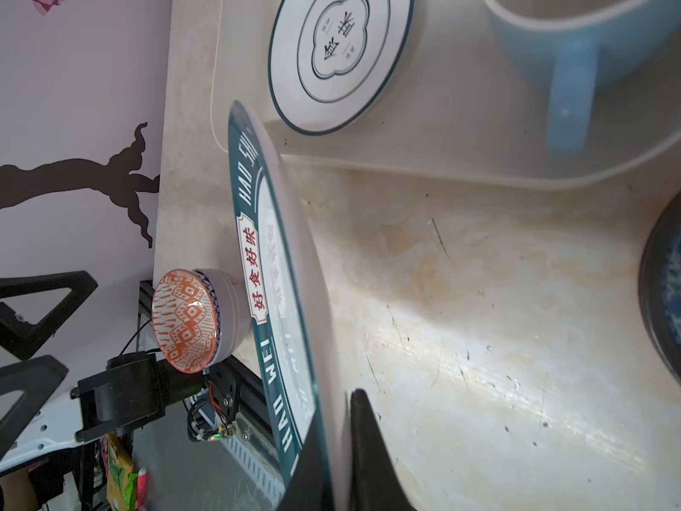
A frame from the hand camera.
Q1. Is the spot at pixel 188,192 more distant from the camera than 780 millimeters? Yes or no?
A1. No

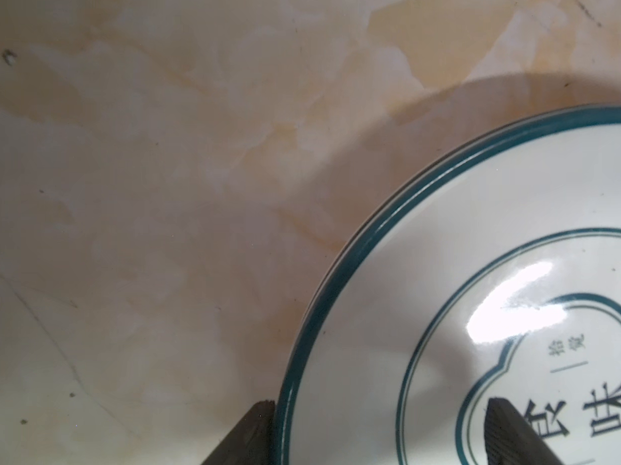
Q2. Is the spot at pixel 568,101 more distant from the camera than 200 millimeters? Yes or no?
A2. No

